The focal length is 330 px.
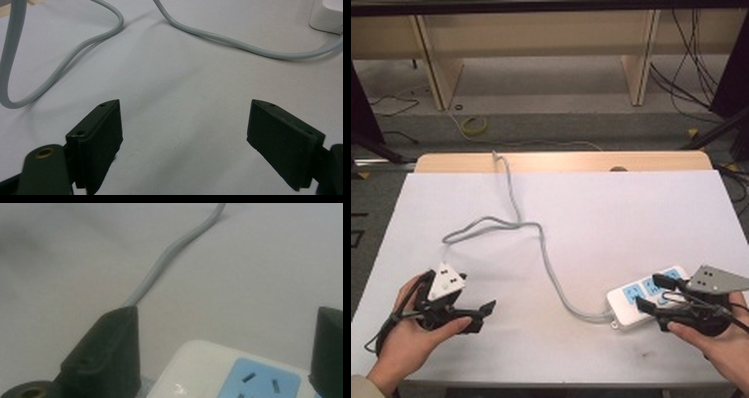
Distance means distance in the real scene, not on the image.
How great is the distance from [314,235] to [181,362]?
0.197m

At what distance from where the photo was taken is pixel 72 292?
0.289 meters

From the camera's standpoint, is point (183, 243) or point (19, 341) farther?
point (183, 243)

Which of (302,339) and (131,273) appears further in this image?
(131,273)

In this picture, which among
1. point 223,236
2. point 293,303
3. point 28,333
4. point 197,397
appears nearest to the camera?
point 197,397

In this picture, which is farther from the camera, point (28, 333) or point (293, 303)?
point (28, 333)

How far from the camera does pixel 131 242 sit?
33.7 centimetres

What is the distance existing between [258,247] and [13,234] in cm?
27.3

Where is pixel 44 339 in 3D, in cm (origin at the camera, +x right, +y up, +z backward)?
(-9.2, -2.9, -25.0)

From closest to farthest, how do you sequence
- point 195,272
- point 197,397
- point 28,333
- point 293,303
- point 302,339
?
1. point 197,397
2. point 302,339
3. point 293,303
4. point 28,333
5. point 195,272

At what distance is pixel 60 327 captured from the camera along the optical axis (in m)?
0.258

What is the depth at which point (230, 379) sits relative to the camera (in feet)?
0.531

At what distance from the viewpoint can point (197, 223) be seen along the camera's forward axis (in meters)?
0.345

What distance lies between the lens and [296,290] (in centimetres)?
24.5

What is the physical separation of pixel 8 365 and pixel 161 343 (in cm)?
10.7

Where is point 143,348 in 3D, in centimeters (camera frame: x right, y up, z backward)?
(-1.8, -3.3, -22.7)

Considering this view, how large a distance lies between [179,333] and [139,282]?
7.2 centimetres

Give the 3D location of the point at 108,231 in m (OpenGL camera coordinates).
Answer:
(-0.066, 0.074, -0.362)

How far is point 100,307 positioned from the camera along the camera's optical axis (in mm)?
268

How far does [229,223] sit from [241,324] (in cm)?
14.2

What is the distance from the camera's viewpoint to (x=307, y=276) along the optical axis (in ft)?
0.837

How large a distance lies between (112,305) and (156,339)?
56 millimetres

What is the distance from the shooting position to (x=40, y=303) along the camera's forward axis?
285 mm
